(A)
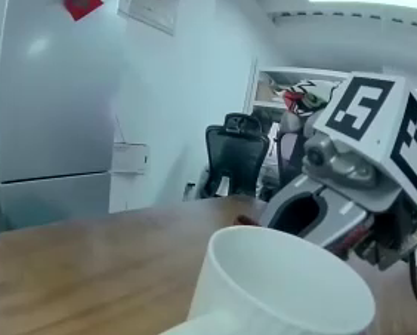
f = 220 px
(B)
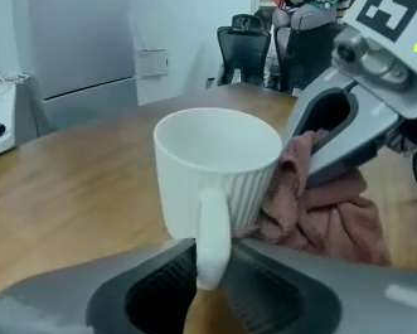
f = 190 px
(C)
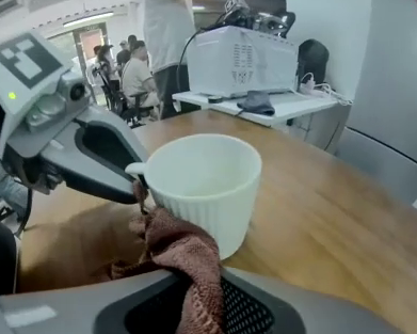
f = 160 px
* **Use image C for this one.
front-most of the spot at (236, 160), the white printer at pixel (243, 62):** the spot at (236, 160)
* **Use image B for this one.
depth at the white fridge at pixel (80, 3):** 522 mm
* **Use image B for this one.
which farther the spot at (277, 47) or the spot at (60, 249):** the spot at (277, 47)
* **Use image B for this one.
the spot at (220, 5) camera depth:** 1497 mm
